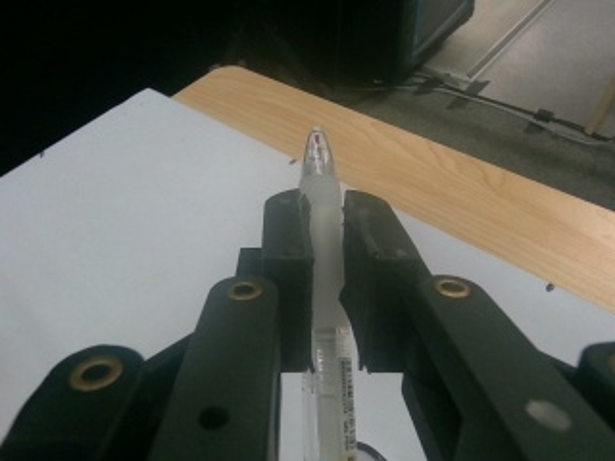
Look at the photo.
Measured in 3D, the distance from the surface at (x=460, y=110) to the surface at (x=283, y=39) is 681mm.
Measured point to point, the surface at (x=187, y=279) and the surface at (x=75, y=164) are 176mm apart.
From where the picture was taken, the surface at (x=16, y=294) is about 276mm away.
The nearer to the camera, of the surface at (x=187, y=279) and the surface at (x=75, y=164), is the surface at (x=187, y=279).
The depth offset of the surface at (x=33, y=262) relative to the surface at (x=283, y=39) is -983mm.
